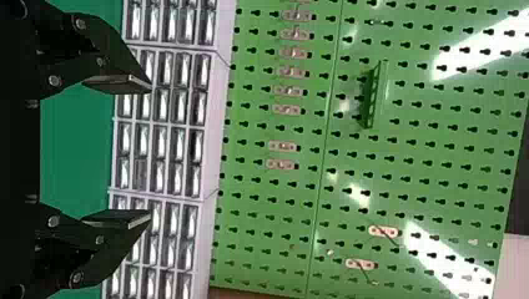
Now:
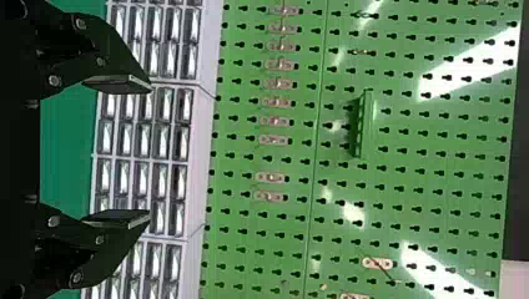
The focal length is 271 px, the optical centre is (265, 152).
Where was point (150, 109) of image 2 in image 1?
[168, 74]
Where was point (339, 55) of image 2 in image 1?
[356, 25]
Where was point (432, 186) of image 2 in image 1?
[441, 159]
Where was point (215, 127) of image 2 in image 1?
[229, 96]
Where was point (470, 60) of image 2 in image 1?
[491, 32]
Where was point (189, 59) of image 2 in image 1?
[206, 24]
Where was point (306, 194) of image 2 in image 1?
[316, 164]
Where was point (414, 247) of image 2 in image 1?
[420, 217]
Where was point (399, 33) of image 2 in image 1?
[419, 2]
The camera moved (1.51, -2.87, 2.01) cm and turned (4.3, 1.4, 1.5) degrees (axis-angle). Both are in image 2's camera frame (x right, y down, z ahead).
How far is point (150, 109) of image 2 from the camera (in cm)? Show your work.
In image 1: (168, 74)
Lens distortion: small
Corrected for the turn = (168, 74) rotated by (-4.3, -1.4, -1.5) degrees = (161, 98)
Parallax in x = 161 − 150 = 11 px
Pixels from centre = 161 − 265 = -104 px
Depth = (focal length × move right − pixels from centre × move ahead) / parallax = (271 × 1.51 − (-104) × 2.01) / 11 = (409.21 − (-209.04)) / 11 = 618.25 / 11 = 56.2 cm
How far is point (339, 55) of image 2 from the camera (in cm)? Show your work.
In image 1: (356, 25)
Lens distortion: small
Corrected for the turn = (356, 25) rotated by (-4.3, -1.4, -1.5) degrees = (343, 48)
Parallax in y = 48 − 55 = -7 px, too small to triangulate
Depth ≈ 71.2 cm
